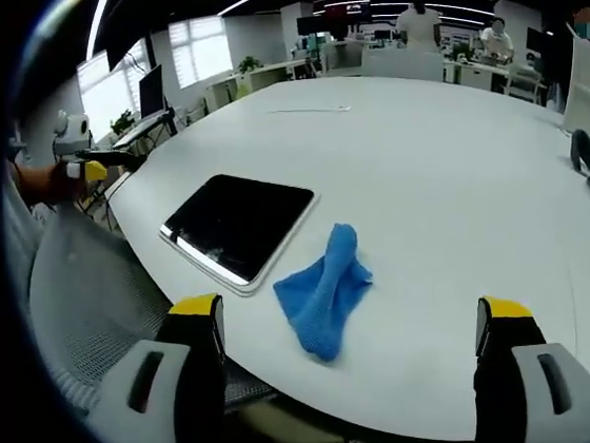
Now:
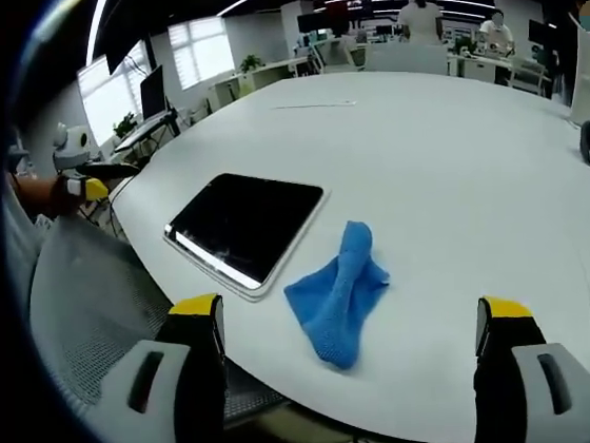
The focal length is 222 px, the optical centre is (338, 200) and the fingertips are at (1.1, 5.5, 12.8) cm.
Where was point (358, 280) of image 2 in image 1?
[342, 279]
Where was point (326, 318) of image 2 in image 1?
[310, 313]
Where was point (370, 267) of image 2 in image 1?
[354, 267]
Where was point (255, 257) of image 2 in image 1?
[247, 259]
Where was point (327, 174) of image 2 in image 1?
[318, 177]
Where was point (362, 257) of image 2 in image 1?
[347, 258]
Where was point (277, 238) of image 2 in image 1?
[268, 238]
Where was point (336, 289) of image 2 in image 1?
[321, 286]
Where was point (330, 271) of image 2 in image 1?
[316, 270]
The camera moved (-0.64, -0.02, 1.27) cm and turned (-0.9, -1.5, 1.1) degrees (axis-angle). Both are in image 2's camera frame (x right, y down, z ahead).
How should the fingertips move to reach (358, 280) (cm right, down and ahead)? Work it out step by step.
In image 1: (342, 279)
Lens distortion: small
Corrected for the turn = (342, 279) rotated by (0.9, 1.5, -1.1) degrees = (349, 275)
Parallax in x = 349 − 358 = -9 px, too small to triangulate
Estimated depth ≈ 17.8 cm
Right of the camera ≈ 1.7 cm
Down from the camera ≈ 6.7 cm
Offset = (right, down, depth) − fingertips = (1.7, 6.7, 17.8) − (1.1, 5.5, 12.8) = (0.6, 1.2, 5.0) cm
Would closing now pinch that exact spot? no
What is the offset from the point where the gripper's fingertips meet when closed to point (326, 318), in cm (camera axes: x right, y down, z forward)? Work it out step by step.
In image 1: (310, 313)
Lens distortion: too large to triangulate
Estimated depth ≈ 13.9 cm
Right of the camera ≈ -0.8 cm
Down from the camera ≈ 8.2 cm
Offset = (right, down, depth) − fingertips = (-0.8, 8.2, 13.9) − (1.1, 5.5, 12.8) = (-1.9, 2.7, 1.1) cm
Would closing now pinch that exact spot? no
